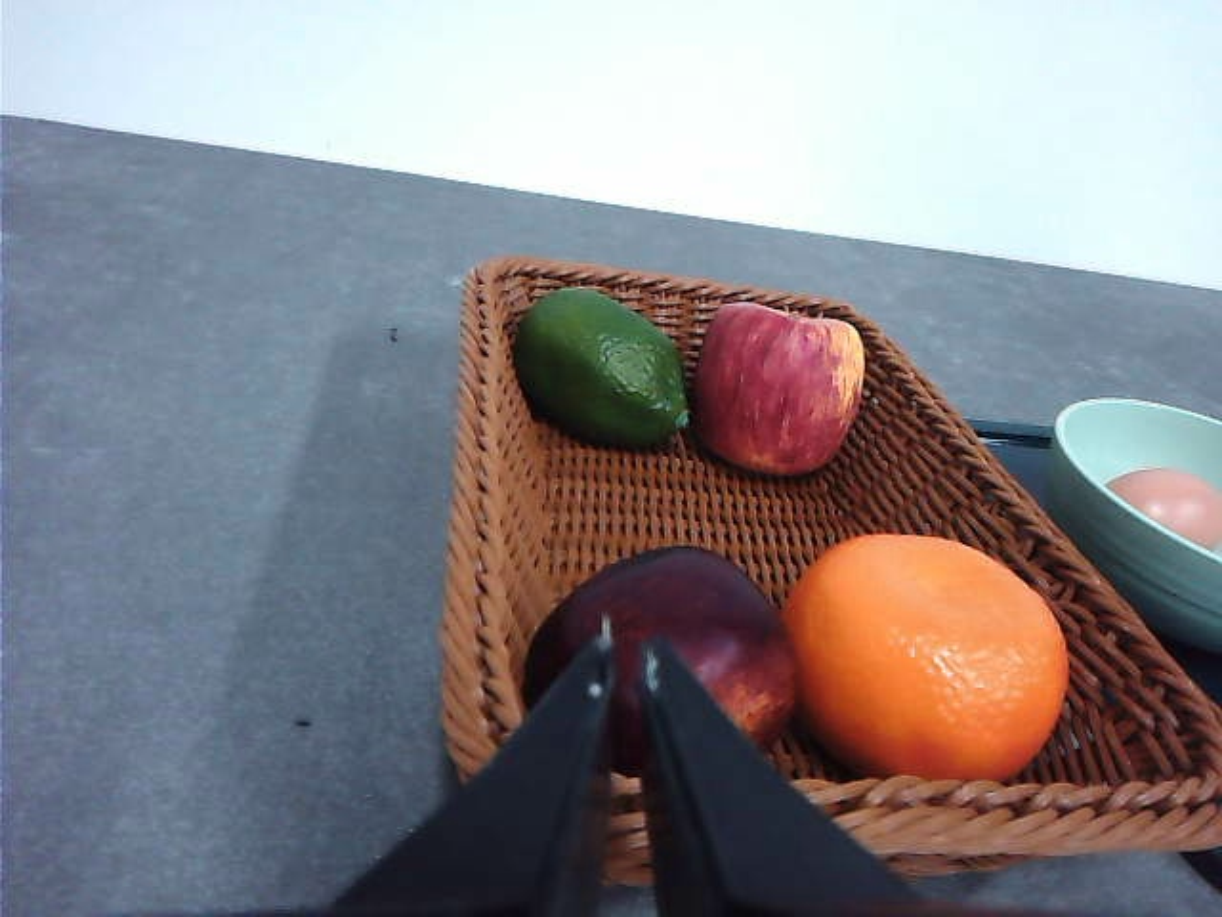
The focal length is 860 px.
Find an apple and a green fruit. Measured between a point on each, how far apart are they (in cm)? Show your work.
Apple: pixel (779, 388), depth ≈ 34.0 cm
Green fruit: pixel (600, 363), depth ≈ 34.8 cm
Difference in the image plane ≈ 7.2 cm
Depth difference = 34.8 − 34.0 = 0.8 cm
Total distance = √(difference in the image plane² + depth difference²) = √(7.2² + 0.8²) = 7.2 cm
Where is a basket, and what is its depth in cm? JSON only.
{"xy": [485, 572], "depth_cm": 21.6}
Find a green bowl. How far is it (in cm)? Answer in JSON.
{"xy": [1137, 520], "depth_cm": 31.5}
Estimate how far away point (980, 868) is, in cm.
23.9
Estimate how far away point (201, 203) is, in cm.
55.2
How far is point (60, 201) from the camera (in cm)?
51.2
